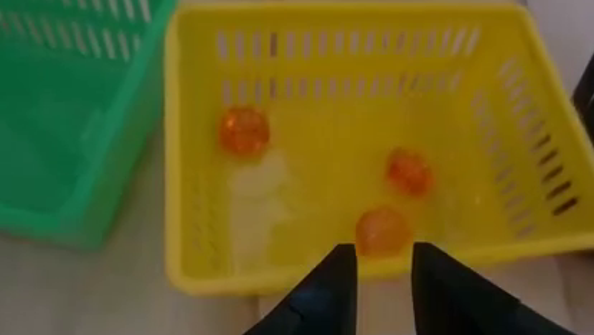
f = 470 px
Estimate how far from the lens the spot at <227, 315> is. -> About 18.4 cm
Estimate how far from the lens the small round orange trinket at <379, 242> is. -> About 19.3 cm
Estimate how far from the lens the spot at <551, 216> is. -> About 17.9 cm
